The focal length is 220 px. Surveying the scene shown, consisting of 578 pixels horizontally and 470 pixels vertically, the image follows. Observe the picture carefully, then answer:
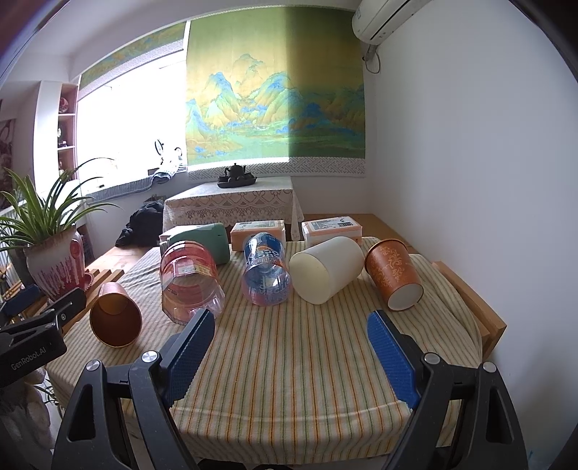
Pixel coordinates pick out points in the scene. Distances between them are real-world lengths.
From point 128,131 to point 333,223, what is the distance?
234.2 centimetres

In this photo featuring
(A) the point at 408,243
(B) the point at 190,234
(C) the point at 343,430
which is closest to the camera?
(C) the point at 343,430

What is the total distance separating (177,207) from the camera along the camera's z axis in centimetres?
108.0

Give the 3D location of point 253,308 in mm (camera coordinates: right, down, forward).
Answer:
(-49, 80, 293)

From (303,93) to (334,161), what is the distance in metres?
0.613

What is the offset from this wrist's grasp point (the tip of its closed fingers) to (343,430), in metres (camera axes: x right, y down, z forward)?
(0.043, 0.112, 0.006)

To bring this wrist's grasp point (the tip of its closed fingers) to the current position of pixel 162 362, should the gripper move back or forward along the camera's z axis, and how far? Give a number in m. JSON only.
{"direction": "back", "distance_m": 0.065}

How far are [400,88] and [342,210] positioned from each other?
1.107 metres

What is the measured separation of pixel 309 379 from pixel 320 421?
0.048 m

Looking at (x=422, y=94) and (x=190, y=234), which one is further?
(x=422, y=94)

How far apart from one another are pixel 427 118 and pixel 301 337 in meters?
1.208

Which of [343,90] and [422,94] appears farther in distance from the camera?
[343,90]

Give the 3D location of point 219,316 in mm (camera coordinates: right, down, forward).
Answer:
(-93, 88, 275)

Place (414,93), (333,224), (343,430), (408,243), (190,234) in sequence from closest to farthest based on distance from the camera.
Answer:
(343,430) → (190,234) → (333,224) → (414,93) → (408,243)

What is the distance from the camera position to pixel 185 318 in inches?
9.57

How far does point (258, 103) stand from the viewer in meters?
1.451

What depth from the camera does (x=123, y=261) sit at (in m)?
1.102

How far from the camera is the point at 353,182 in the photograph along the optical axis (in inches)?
67.94

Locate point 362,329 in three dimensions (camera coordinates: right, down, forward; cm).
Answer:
(8.7, 9.6, 24.7)

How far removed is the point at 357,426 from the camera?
0.136 meters

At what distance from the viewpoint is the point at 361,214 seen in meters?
1.826

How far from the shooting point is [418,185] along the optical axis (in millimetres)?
1067

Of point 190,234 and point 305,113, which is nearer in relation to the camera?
point 190,234

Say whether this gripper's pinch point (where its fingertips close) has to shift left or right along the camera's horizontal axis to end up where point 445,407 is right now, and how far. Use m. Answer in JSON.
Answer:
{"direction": "right", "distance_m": 0.045}

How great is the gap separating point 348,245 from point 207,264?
0.636 ft

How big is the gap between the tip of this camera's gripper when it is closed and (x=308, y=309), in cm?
16.6

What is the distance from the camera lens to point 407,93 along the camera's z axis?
3.123 ft
